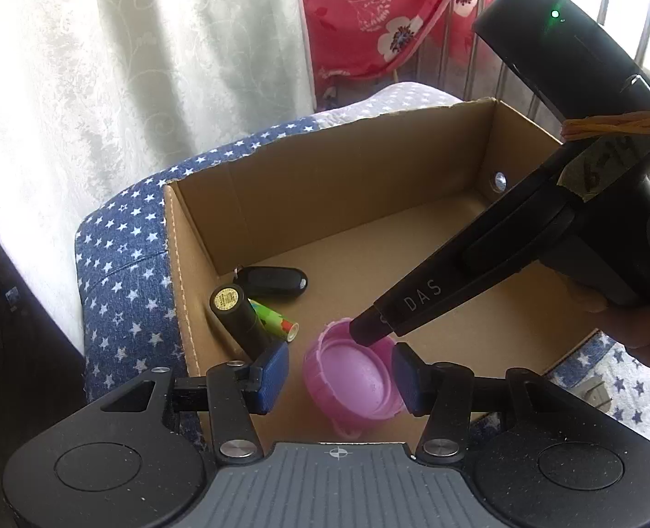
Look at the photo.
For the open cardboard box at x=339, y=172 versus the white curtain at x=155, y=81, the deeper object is the white curtain.
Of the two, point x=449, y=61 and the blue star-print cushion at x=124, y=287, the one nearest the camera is the blue star-print cushion at x=124, y=287.
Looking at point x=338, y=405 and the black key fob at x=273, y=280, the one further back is the black key fob at x=273, y=280.
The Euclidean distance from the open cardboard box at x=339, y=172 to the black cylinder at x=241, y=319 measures 6 in.
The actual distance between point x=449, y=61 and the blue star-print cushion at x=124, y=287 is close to 52 in.
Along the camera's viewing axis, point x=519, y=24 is 3 in out.
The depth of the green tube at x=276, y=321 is 10 in.
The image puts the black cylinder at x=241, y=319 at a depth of 8 in.
